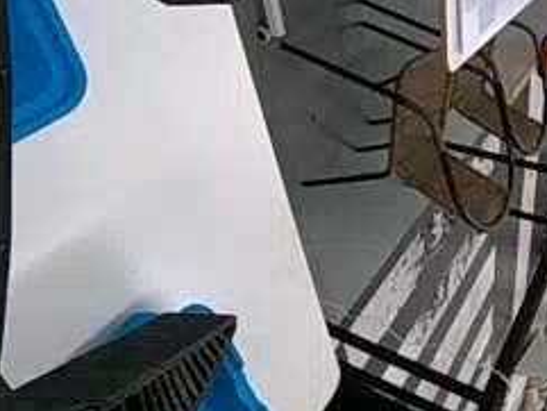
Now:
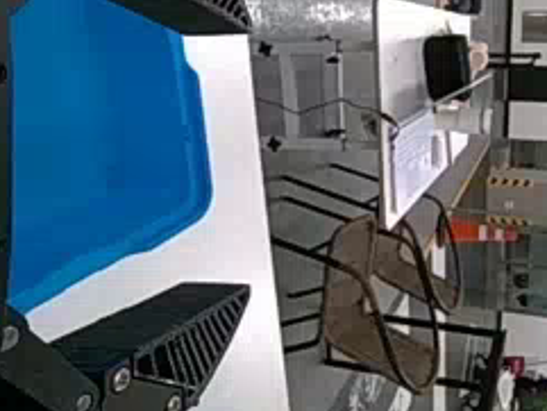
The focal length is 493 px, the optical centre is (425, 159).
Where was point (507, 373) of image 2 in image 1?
out of view
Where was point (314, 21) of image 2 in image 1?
out of view
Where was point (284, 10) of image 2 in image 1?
out of view
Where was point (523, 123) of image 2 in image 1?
out of view
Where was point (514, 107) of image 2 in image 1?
out of view
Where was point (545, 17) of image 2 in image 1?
out of view
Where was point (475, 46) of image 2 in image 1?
out of view
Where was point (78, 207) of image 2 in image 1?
out of view
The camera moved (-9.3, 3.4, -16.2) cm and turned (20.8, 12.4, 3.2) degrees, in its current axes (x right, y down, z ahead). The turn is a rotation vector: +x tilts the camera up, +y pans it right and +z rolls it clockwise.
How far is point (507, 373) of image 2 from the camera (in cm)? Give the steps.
Match in image 1: out of view, so can't triangulate
Estimated depth ≈ 210.3 cm
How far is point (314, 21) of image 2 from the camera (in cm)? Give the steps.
Match in image 1: out of view, so can't triangulate
Estimated depth ≈ 242.1 cm
